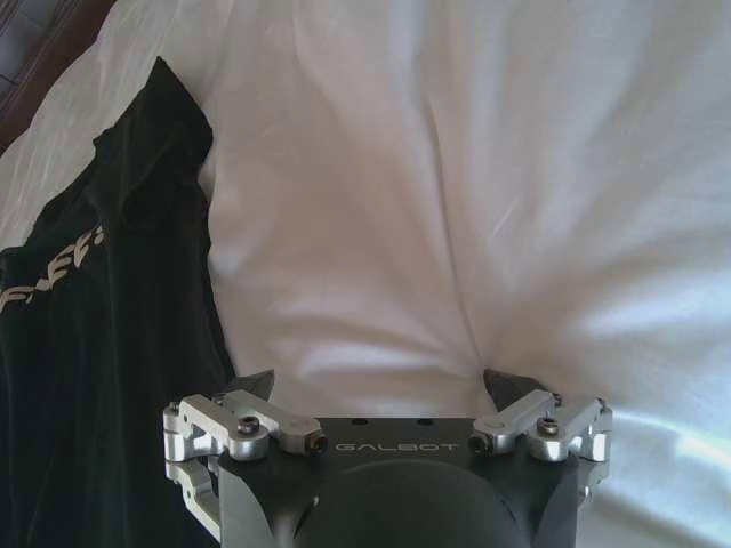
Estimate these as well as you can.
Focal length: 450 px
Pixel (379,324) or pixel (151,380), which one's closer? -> pixel (379,324)
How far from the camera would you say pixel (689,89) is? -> 17 cm
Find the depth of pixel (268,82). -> 36 cm
